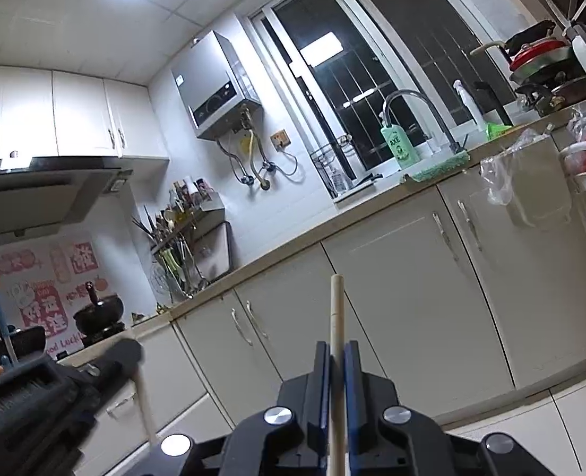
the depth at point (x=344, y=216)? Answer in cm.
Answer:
92.7 cm
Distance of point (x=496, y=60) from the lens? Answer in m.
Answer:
1.170 m
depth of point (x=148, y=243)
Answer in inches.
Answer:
73.4 in
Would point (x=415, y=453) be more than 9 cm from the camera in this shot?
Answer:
No
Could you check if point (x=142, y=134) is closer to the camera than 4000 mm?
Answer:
Yes
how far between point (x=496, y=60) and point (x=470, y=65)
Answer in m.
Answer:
0.138 m
